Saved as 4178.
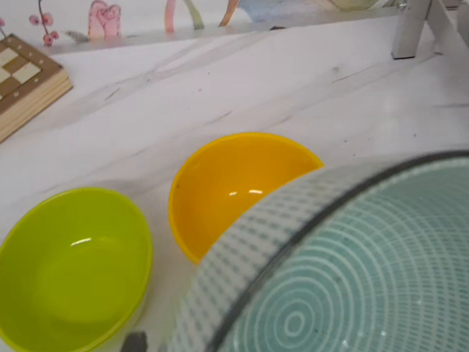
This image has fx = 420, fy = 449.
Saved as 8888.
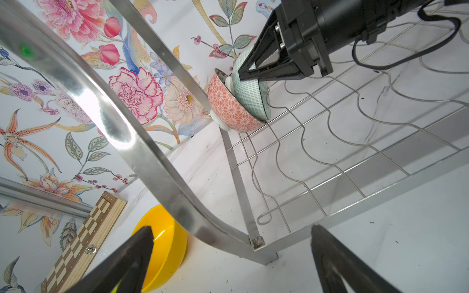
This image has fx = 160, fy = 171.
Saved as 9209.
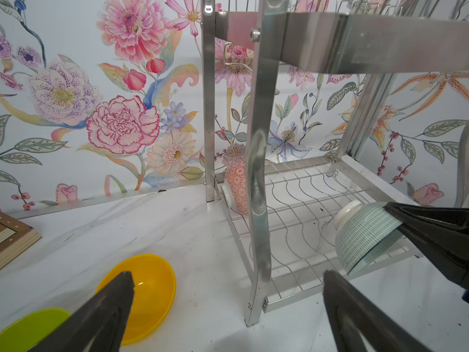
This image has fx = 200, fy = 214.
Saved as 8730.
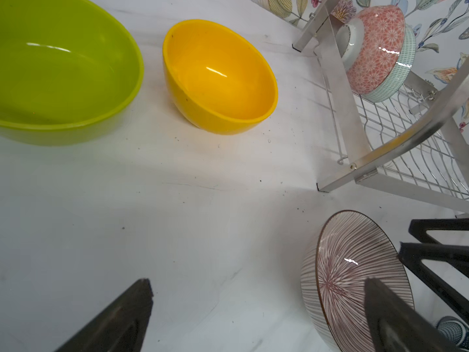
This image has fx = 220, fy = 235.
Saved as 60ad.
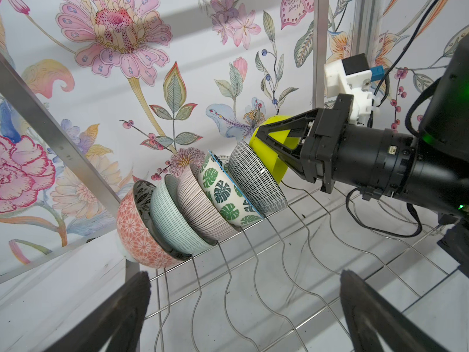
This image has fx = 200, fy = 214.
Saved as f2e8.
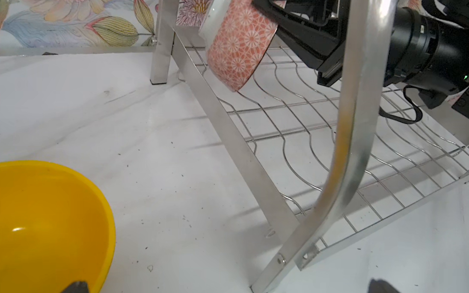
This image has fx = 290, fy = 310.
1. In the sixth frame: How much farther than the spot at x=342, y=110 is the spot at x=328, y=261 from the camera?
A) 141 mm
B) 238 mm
A) 141 mm
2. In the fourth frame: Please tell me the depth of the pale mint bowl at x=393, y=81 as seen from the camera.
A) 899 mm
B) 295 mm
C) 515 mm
B) 295 mm
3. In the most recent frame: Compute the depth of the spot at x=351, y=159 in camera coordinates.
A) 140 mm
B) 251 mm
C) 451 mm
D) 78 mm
A) 140 mm
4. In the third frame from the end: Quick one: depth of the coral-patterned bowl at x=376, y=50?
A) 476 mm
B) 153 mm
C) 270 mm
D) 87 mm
C) 270 mm
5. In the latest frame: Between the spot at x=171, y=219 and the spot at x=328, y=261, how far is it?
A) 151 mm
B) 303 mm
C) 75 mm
A) 151 mm
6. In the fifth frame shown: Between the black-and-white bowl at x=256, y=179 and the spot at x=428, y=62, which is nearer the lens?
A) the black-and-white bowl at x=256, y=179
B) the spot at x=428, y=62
A) the black-and-white bowl at x=256, y=179
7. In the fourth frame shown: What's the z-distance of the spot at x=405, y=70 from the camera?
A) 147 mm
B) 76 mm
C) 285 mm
C) 285 mm
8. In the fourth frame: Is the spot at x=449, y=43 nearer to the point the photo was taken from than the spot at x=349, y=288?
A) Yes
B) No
B) No
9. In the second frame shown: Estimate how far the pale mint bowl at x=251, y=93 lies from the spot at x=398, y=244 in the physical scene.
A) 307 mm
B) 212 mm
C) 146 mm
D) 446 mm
B) 212 mm
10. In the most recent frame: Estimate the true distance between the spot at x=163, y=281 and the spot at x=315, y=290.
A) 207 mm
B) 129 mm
B) 129 mm
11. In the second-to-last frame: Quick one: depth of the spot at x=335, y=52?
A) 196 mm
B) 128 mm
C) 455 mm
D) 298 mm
C) 455 mm
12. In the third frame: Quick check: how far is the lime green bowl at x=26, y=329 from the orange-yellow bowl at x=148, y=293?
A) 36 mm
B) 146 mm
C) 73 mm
B) 146 mm
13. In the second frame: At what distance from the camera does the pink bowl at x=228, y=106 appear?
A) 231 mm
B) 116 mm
A) 231 mm
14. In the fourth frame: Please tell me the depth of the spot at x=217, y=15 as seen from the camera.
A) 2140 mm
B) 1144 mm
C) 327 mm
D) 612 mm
C) 327 mm
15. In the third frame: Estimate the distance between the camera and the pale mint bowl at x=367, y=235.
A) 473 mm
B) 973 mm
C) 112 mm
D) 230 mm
D) 230 mm
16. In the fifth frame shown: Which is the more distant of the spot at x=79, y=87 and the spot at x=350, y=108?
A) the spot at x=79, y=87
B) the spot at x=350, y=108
A) the spot at x=79, y=87
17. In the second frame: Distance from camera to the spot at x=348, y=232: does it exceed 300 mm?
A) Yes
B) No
B) No
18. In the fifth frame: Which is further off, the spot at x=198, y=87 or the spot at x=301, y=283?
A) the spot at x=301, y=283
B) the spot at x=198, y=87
B) the spot at x=198, y=87
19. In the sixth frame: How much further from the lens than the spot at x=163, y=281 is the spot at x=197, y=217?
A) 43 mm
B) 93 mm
A) 43 mm
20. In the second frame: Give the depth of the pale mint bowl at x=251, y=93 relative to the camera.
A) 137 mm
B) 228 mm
B) 228 mm
